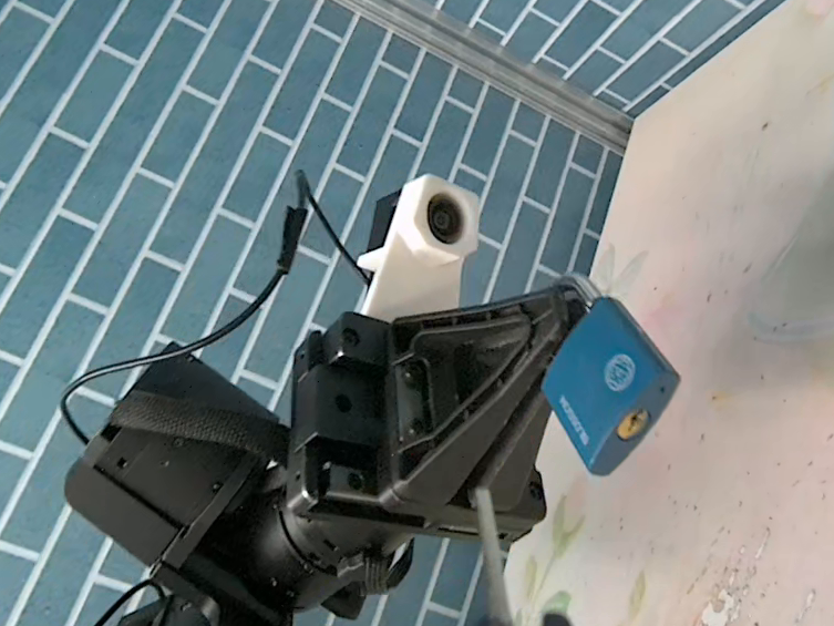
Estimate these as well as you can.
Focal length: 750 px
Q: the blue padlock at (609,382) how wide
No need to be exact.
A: roughly 3cm
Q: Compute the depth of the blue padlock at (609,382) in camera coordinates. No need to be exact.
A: roughly 21cm
